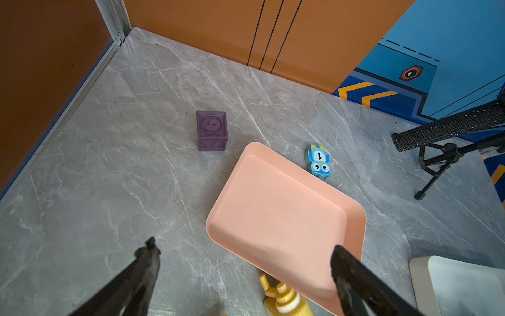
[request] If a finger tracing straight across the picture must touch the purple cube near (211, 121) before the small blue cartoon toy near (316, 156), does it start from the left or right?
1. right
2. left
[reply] 2
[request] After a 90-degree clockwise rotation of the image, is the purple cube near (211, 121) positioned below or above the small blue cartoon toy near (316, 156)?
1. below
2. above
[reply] 2
